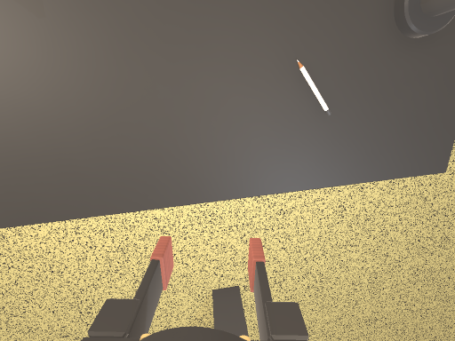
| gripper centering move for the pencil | Right by 5.7 inches, then up by 4.2 inches. |
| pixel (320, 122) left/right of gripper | Right. |
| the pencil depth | 13.0 inches. |
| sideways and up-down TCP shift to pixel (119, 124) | Left by 6.1 inches, then up by 2.2 inches. |
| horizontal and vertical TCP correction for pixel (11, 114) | Left by 11.8 inches, then up by 2.8 inches. |
